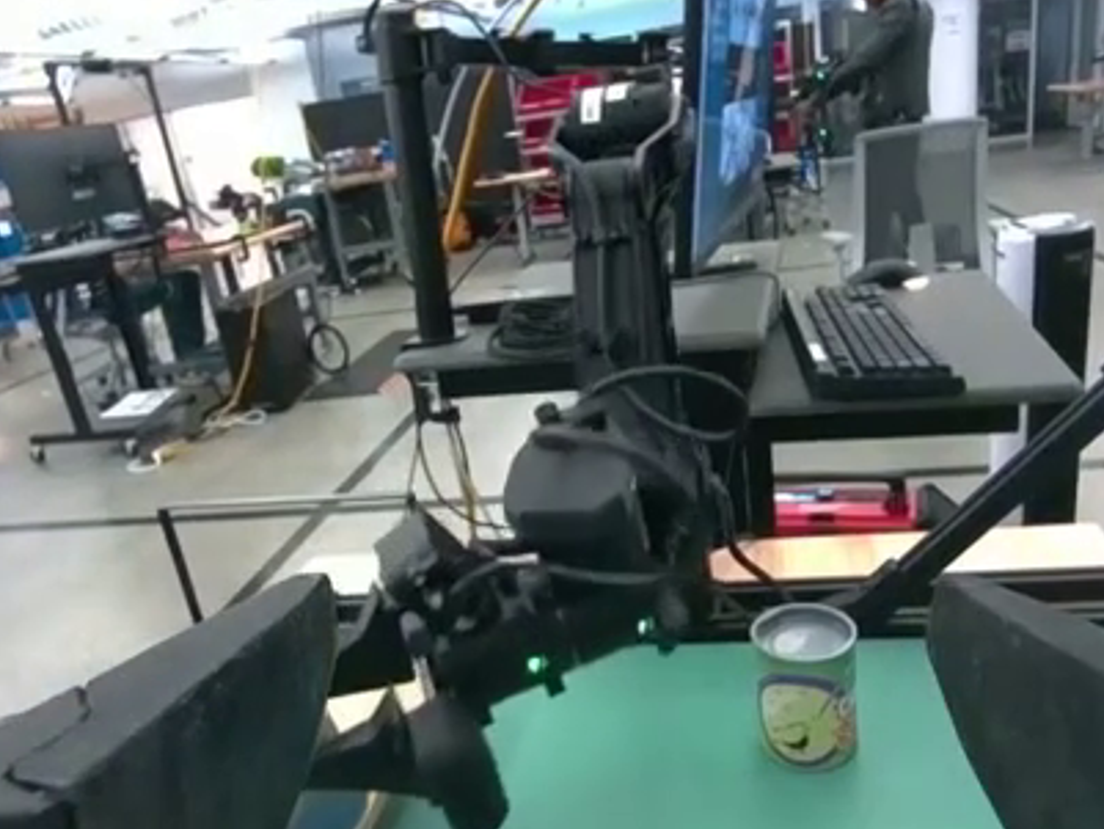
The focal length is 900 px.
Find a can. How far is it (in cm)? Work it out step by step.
Location: (808, 637)
Edge pixels: (805, 604), (805, 769)
Span in the image = 769 - 604 = 165 px
Real span: about 10.0 cm
Depth = focal length * real span / span in the image = 900 * 10.0 / 165 = 54.5 cm
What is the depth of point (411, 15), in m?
1.018
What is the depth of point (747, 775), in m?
0.555
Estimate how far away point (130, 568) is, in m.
3.006
